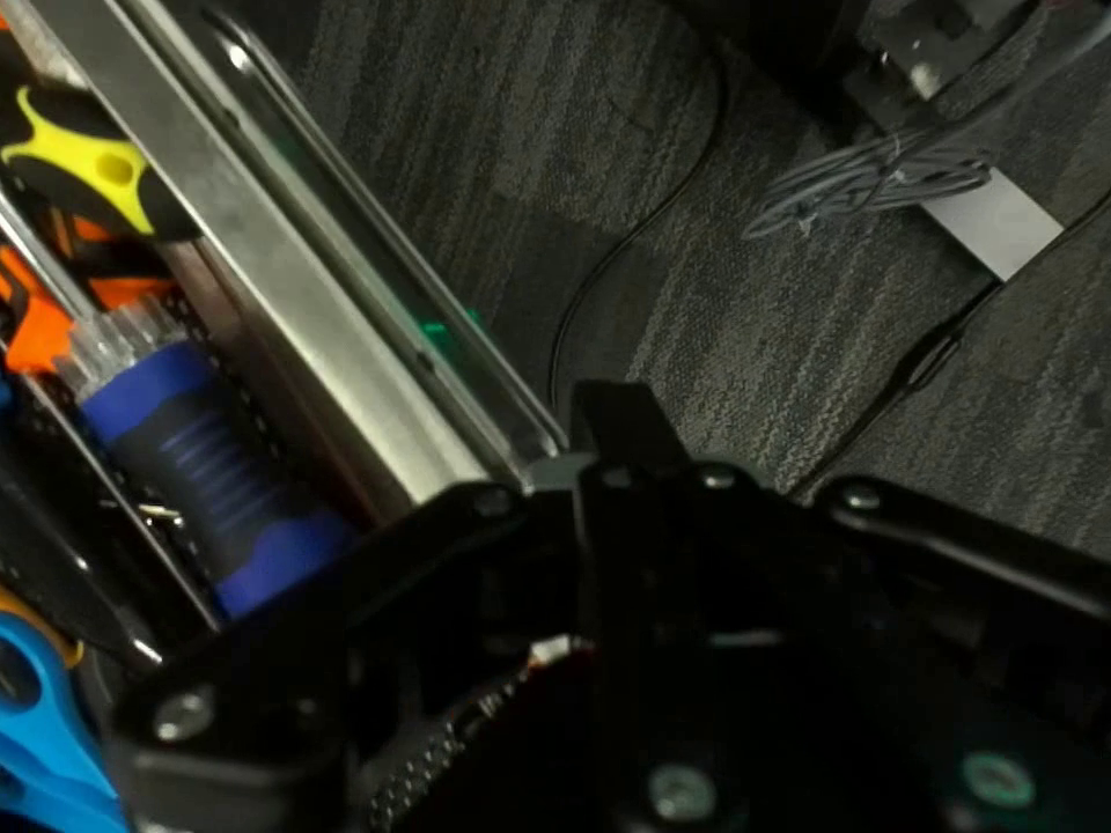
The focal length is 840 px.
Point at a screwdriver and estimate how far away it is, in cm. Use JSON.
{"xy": [138, 374], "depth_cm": 21.2}
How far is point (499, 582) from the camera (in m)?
0.123
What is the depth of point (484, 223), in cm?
101.7
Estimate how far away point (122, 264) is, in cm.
23.6
